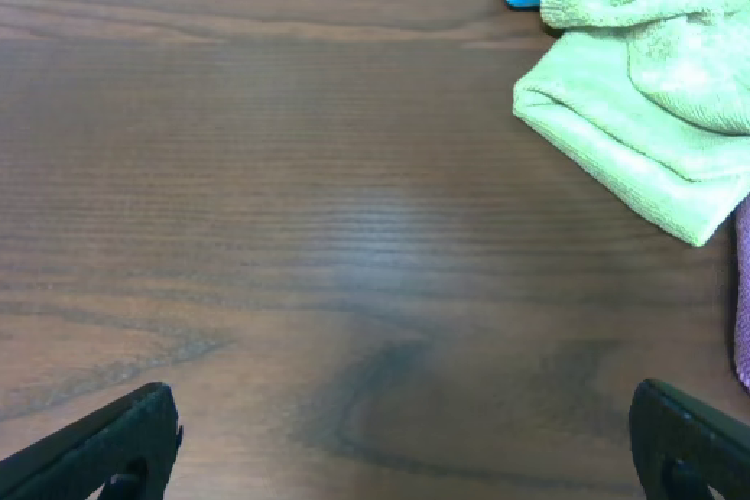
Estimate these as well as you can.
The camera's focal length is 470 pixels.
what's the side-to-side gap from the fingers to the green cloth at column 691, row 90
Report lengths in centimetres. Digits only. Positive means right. 14.9
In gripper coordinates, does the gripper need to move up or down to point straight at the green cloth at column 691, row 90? up
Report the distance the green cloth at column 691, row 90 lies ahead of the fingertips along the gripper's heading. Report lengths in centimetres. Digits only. 17.8
